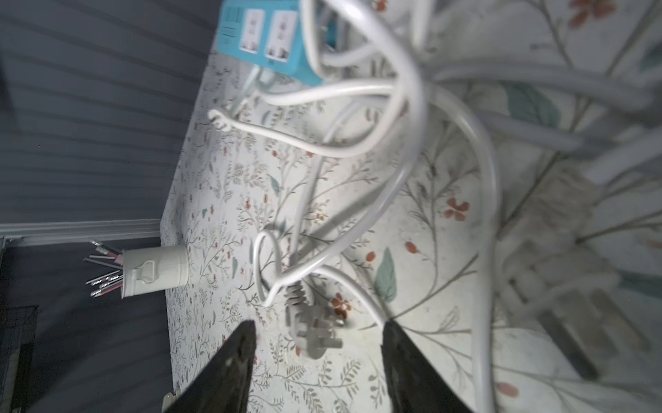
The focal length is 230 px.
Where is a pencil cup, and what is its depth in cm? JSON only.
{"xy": [155, 267], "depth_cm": 47.9}
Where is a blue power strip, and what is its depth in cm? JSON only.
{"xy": [258, 24], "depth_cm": 21.3}
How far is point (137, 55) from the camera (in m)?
0.43
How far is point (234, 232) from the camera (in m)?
0.34
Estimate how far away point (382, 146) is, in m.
0.16
